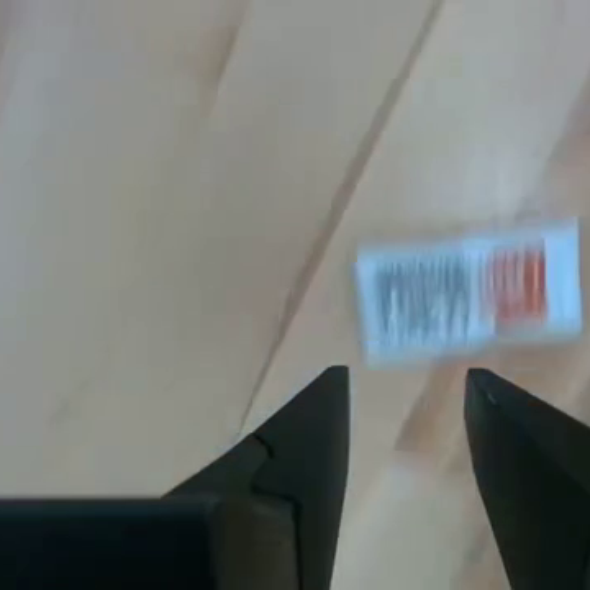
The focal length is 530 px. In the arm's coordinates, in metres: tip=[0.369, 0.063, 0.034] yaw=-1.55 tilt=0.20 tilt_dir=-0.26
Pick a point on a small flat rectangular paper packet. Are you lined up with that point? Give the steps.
Small flat rectangular paper packet: at (469, 295)
Spot straight below the gripper: (387, 336)
Error right in the picture ≈ 0.023 m
Error up in the picture ≈ 0.012 m
Picture right, in the arm's axes = (cos(yaw), sin(yaw)) = (cos(-1.55), sin(-1.55)) = (0.021, -1.000)
Picture up, in the arm's axes = (-sin(yaw), cos(yaw)) = (1.000, 0.021)
Move = error right * picture right + error up * picture up = 0.023 * (0.021, -1.000) + 0.012 * (1.000, 0.021) = (0.012, -0.023) m
New position = tip + move = (0.369, 0.063) + (0.012, -0.023) = (0.381, 0.040) m
Length of the move = sqrt(0.012^2 + (-0.023)^2) = 0.026 m
Lined up (within 0.02 m)? 0.026 >= 0.02, so no
